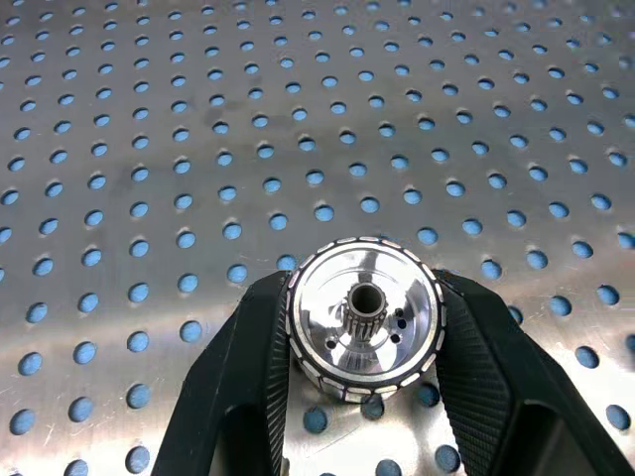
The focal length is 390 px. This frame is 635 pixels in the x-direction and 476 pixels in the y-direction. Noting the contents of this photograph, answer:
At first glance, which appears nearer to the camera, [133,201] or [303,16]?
[133,201]

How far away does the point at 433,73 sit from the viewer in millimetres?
177

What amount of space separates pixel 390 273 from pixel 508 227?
0.233 ft

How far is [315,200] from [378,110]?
5.3 centimetres

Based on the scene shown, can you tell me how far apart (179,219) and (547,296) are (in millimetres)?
128

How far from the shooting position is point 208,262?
13.4 centimetres

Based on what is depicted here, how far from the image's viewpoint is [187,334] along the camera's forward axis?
12.2 centimetres

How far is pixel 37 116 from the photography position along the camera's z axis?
172 millimetres

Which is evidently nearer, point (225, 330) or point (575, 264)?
point (225, 330)

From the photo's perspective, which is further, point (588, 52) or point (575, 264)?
point (588, 52)

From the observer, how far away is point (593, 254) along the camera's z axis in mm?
133

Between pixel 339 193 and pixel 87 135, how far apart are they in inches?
4.35

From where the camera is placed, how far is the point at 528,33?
0.191m

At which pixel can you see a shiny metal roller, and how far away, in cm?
(365, 334), 8.5 cm

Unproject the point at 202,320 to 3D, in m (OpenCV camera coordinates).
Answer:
(-0.034, 0.027, 0.124)

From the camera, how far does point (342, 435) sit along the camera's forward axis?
0.108m

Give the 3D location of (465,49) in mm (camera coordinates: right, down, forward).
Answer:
(73, -89, 186)

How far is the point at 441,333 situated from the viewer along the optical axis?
3.28 inches
